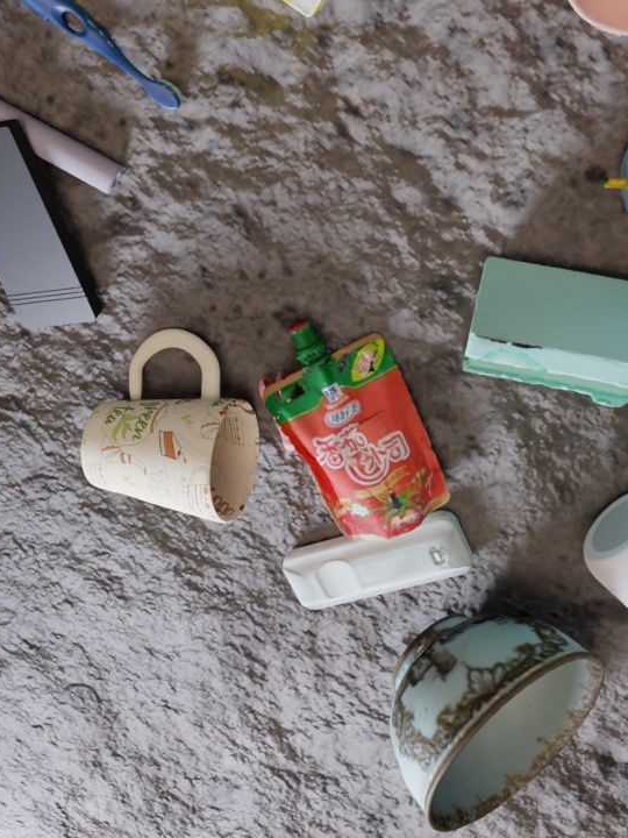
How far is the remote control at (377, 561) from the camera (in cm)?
74.9
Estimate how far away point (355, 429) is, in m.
0.668
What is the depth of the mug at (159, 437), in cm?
70.2
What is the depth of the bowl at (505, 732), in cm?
73.2
